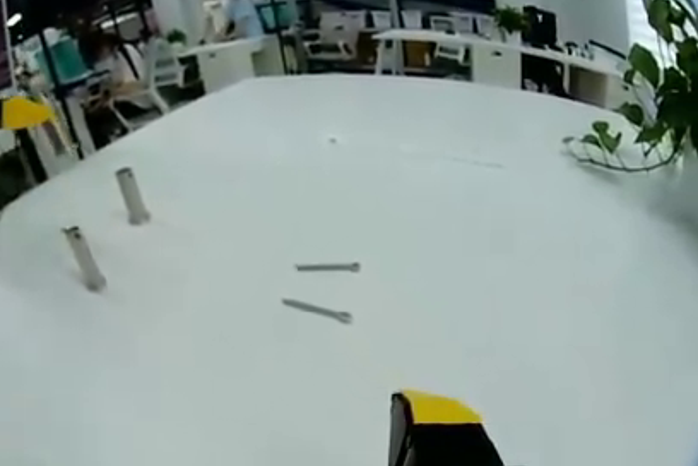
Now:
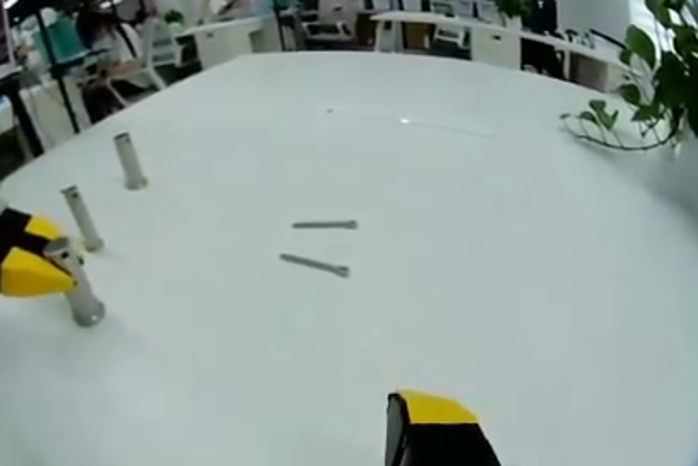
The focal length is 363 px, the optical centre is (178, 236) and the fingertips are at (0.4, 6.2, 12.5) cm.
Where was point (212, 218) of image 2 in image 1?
[216, 257]
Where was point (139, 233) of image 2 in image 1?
[142, 272]
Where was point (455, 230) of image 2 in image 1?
[458, 267]
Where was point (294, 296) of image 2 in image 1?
[297, 338]
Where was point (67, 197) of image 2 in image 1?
[68, 236]
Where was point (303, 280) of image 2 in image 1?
[306, 322]
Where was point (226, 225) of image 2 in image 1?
[229, 265]
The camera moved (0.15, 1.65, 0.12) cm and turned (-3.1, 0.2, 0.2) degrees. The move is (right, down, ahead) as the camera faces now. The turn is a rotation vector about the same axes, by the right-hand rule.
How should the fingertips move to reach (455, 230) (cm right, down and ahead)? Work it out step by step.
Match in image 1: (458, 267)
Lens distortion: too large to triangulate
Depth: about 22.7 cm
Right of the camera: about 22.1 cm
Down from the camera: about -0.5 cm
From the fingertips = (right, down, depth) - fingertips = (22.1, -0.5, 22.7) - (0.4, 6.2, 12.5) = (21.7, -6.7, 10.2) cm
Between the fingers? no
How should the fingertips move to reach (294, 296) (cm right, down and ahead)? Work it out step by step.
Match in image 1: (297, 338)
Lens distortion: too large to triangulate
Depth: about 22.7 cm
Right of the camera: about 7.6 cm
Down from the camera: about 3.9 cm
From the fingertips = (right, down, depth) - fingertips = (7.6, 3.9, 22.7) - (0.4, 6.2, 12.5) = (7.2, -2.3, 10.2) cm
Between the fingers? no
